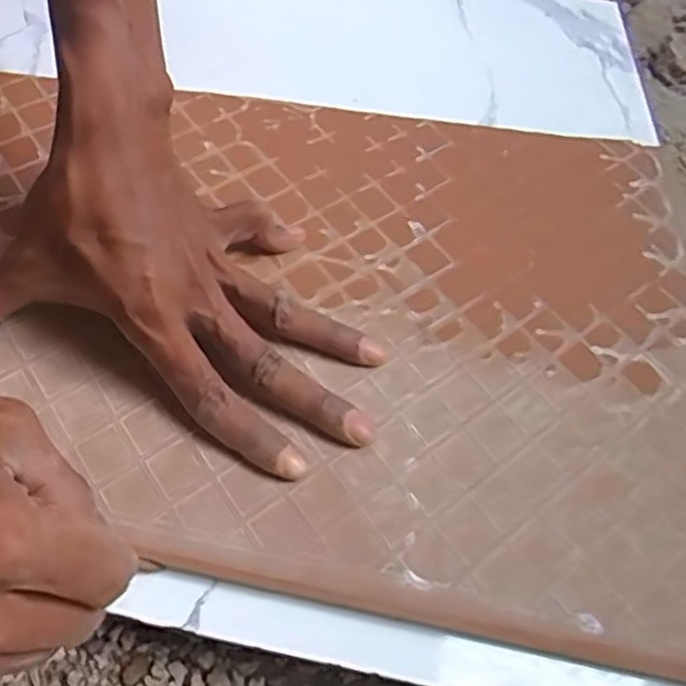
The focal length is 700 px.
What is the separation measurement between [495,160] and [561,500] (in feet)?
0.658

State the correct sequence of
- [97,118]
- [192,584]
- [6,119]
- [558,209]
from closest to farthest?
[97,118], [192,584], [6,119], [558,209]

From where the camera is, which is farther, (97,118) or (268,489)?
(268,489)

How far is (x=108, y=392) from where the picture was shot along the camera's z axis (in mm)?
304

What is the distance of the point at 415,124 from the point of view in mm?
430

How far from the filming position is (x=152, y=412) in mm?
305

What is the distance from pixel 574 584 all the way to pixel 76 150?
0.264 metres

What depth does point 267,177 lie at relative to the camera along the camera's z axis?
0.385 meters

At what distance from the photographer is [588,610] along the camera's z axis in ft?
1.032

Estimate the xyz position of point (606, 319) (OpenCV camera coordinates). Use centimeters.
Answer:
(13.0, -1.5, 38.9)

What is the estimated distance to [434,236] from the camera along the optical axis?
1.281 feet

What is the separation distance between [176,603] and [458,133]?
305 mm

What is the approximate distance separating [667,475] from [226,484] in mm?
196

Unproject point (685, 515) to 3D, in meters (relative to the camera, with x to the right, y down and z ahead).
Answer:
(0.141, 0.069, 0.346)

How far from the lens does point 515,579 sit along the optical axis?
314 millimetres

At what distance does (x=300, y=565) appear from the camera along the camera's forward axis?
0.293m

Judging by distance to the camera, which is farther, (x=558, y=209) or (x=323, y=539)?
(x=558, y=209)

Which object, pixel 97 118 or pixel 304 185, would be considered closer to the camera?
pixel 97 118

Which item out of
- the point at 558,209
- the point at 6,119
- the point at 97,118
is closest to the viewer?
the point at 97,118

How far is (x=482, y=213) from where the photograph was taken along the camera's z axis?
407 mm

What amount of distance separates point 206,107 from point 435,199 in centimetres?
14.5

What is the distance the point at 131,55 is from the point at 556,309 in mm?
249

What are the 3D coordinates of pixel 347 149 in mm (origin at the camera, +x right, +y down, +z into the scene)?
(2, -115, 407)
